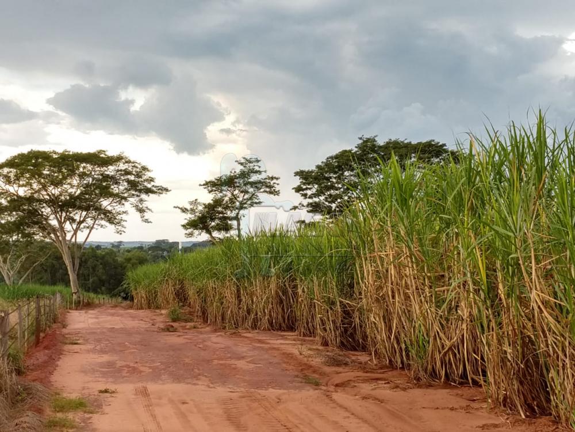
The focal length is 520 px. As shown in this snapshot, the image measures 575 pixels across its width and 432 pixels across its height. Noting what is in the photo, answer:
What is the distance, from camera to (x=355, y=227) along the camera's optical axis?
671 centimetres

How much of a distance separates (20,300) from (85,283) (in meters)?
23.0

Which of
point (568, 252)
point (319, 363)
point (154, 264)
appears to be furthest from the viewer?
point (154, 264)

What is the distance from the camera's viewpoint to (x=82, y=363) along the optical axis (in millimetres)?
7344

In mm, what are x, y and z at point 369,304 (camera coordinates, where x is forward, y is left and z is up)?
(6230, -975, -1057)

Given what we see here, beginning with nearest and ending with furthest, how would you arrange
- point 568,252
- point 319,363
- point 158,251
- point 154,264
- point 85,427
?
point 568,252 → point 85,427 → point 319,363 → point 154,264 → point 158,251

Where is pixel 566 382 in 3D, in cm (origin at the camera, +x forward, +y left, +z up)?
(351, -187, -112)

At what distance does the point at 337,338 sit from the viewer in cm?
761

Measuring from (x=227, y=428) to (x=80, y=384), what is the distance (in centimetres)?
251

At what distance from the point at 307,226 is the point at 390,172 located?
4068 millimetres

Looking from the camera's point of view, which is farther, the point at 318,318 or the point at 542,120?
the point at 318,318

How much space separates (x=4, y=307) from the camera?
13.9 meters

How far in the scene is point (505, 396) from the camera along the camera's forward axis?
4.25 metres

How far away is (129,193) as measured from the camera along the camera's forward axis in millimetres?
25219

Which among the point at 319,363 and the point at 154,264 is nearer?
the point at 319,363

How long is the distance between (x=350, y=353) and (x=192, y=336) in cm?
388

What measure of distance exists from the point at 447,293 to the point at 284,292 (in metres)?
5.31

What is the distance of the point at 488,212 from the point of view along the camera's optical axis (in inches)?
167

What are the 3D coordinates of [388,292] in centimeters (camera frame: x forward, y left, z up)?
(574, -111, -83)

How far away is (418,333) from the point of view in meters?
5.32

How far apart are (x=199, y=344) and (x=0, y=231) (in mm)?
20477

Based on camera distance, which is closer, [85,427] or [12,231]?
[85,427]

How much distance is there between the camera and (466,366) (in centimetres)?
518
